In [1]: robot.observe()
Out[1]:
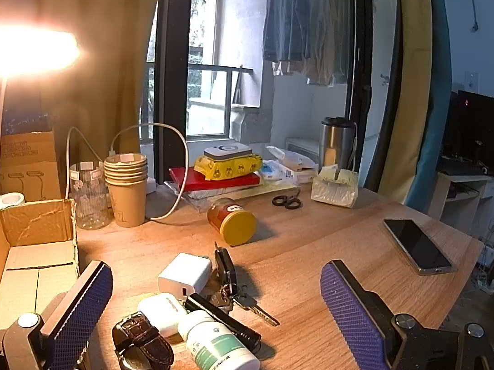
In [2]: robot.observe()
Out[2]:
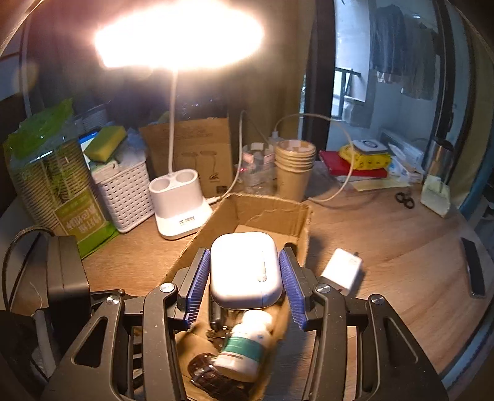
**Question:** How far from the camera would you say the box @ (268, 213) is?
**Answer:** Somewhere near 291 millimetres.

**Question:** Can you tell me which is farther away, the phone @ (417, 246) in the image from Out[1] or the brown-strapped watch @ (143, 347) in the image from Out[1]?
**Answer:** The phone is farther.

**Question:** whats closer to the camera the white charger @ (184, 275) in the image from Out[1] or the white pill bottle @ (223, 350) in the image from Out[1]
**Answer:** The white pill bottle, it seems.

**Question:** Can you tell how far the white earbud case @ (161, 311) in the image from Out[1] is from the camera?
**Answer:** About 254 millimetres from the camera.

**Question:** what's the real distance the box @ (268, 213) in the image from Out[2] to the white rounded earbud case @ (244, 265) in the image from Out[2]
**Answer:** Best guess: 187 millimetres.

